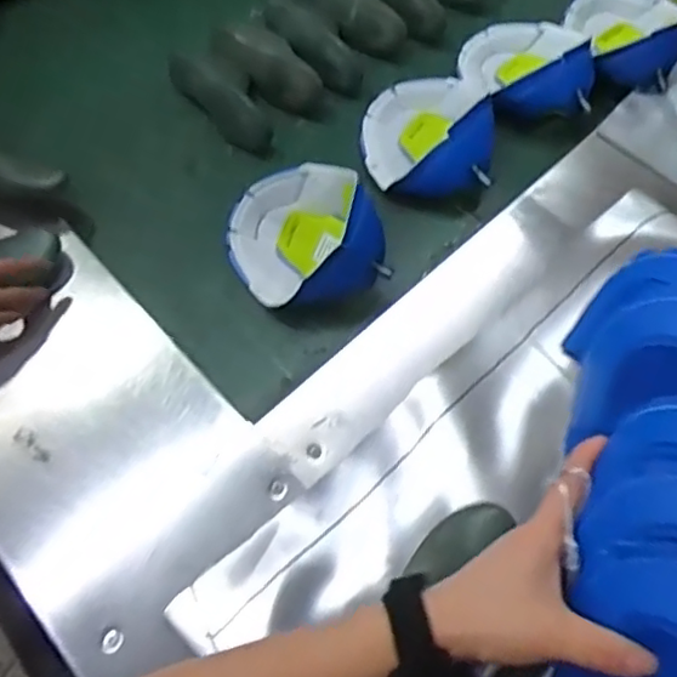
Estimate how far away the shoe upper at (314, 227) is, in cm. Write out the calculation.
Opposite edges: (225, 240), (385, 240)
True span: about 18.6 cm
Span in pixels = 385 - 225 = 160 px
Focal length: about 710 px
Distance = focal length * true span / span in pixels = 710 * 18.6 / 160 = 82.5 cm
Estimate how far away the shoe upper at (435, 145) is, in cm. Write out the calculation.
Opposite edges: (359, 138), (495, 138)
True span: about 17.7 cm
Span in pixels = 495 - 359 = 136 px
Distance = focal length * true span / span in pixels = 710 * 17.7 / 136 = 92.4 cm
